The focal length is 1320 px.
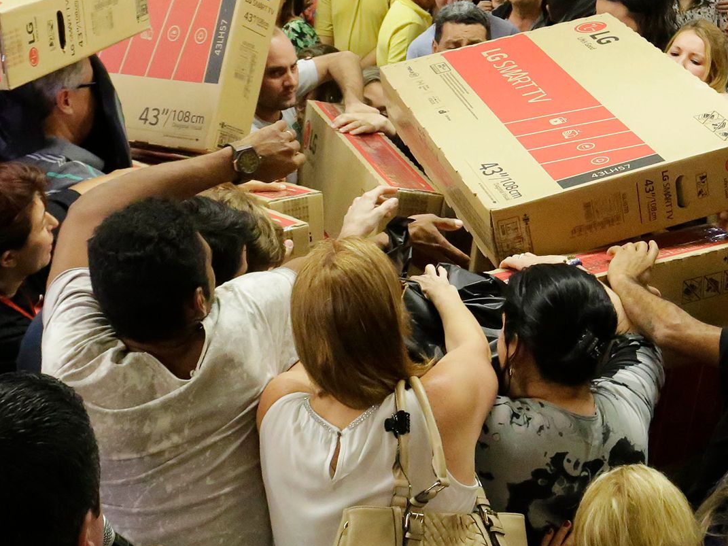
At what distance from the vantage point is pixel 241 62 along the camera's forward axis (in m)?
3.82

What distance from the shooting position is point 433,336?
2.58 meters

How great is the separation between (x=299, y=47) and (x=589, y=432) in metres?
3.33

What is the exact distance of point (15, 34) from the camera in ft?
8.74

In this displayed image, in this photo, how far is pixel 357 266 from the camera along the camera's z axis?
2050 mm

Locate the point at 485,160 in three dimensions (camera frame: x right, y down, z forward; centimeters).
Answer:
(27, -25, 295)

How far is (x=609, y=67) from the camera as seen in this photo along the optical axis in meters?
3.29

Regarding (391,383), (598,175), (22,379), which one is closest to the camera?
(22,379)

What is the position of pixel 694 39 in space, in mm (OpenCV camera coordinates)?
(1059, -752, 4190)

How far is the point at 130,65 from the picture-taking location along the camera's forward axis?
3.94m

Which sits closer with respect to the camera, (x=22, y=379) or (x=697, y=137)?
(x=22, y=379)

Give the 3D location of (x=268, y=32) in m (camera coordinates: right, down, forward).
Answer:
(-0.26, -0.68, 3.88)

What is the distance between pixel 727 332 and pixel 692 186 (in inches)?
17.4

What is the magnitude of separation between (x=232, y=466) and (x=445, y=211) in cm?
130

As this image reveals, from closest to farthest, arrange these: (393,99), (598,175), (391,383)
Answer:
(391,383)
(598,175)
(393,99)

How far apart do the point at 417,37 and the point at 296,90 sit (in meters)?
0.87

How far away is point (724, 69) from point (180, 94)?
70.2 inches

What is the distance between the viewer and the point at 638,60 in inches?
130

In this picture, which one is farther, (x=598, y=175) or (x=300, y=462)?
(x=598, y=175)

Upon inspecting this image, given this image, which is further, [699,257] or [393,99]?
[393,99]

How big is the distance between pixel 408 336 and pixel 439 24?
224 centimetres

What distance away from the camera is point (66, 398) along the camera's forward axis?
1509 mm

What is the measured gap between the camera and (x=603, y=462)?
237cm
